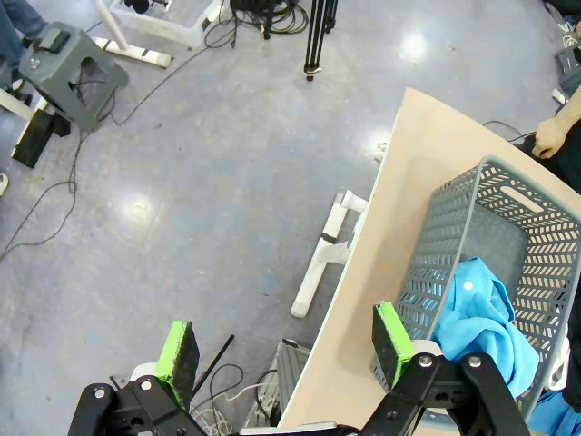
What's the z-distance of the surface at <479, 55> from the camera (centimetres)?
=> around 146.2 centimetres
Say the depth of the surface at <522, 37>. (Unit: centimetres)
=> around 152.1 centimetres
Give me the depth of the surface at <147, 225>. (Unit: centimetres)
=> around 126.0 centimetres
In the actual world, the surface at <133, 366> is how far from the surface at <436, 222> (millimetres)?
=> around 1319 millimetres
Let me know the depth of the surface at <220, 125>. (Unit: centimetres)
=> around 132.2 centimetres
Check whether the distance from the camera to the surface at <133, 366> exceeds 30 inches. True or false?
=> true
